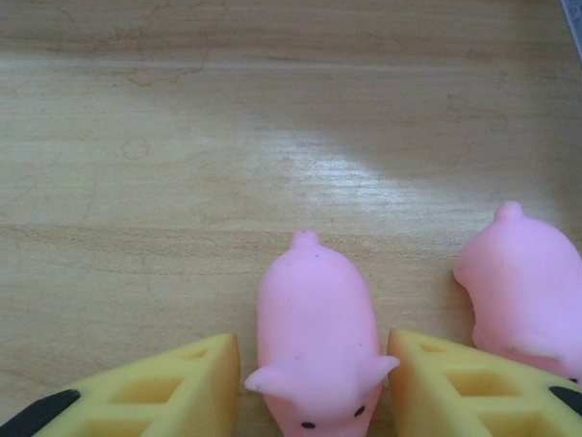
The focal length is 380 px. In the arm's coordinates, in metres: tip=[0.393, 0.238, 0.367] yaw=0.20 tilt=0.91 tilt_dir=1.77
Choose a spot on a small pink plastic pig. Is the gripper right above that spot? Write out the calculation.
Small pink plastic pig: at (313, 303)
Spot straight below the gripper: (313, 348)
Error right in the image ≈ 0.000 m
Error up in the image ≈ 0.006 m
Image right, in the arm's axes = (cos(yaw), sin(yaw)) = (cos(0.20), sin(0.20)) = (0.980, 0.199)
Image up, in the arm's axes = (-sin(yaw), cos(yaw)) = (-0.199, 0.980)
Move = error right × image right + error up × image up = 0.000 × (0.980, 0.199) + 0.006 × (-0.199, 0.980) = (-0.001, 0.006) m
Target = tip + move = (0.393, 0.238) + (-0.001, 0.006) = (0.392, 0.244) m
Length of the move = √((-0.001)² + 0.006²) = 0.006 m
Lined up (within 0.02 m)? 0.006 < 0.02, so yes
